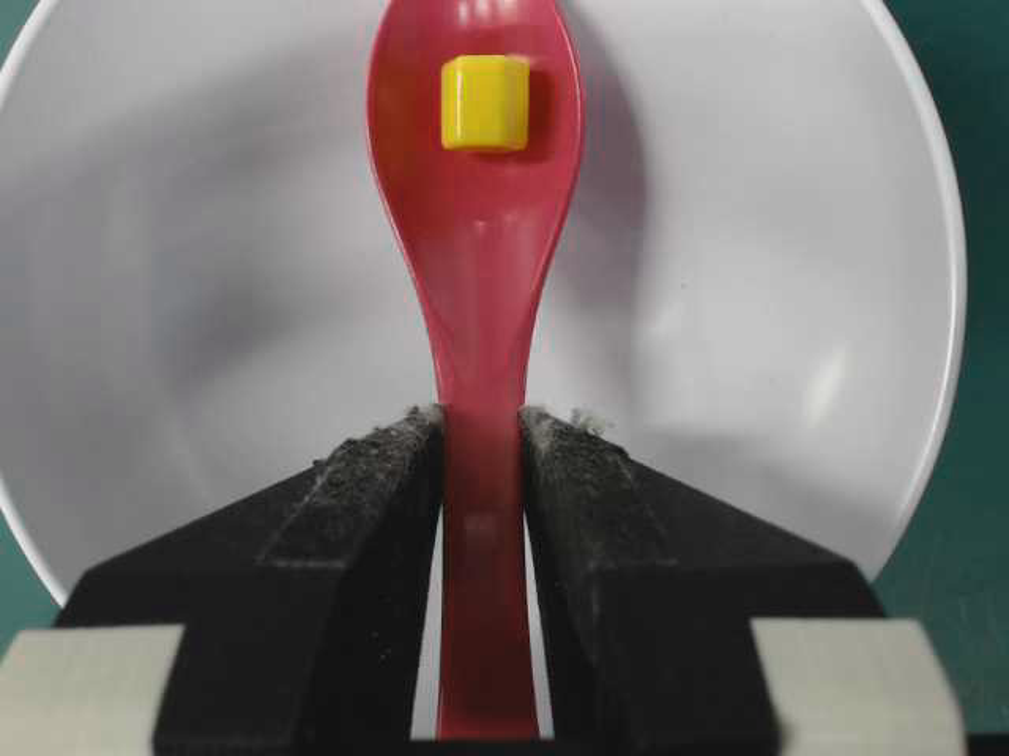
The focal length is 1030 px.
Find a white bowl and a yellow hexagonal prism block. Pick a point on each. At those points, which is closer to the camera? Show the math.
White bowl: pixel (191, 315), depth ≈ 20.0 cm
Yellow hexagonal prism block: pixel (484, 103), depth ≈ 16.6 cm
Compare the depths: 16.6 < 20.0
Answer: yellow hexagonal prism block
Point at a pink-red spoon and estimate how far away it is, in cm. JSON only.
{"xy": [481, 301], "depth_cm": 16.9}
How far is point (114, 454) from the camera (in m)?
0.182
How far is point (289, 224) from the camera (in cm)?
20.7
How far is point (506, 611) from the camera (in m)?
0.158
